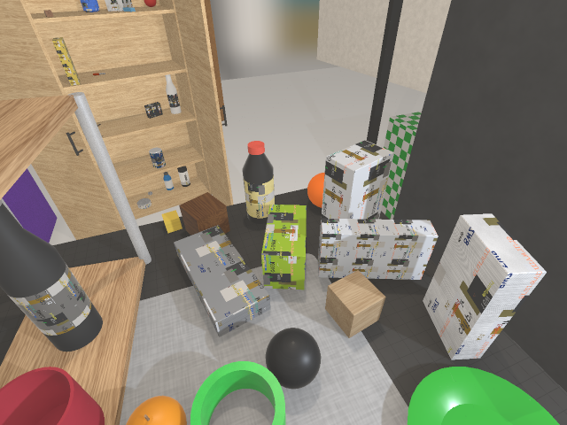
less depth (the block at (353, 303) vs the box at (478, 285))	box
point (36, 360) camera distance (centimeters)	39
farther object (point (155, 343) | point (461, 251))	point (155, 343)
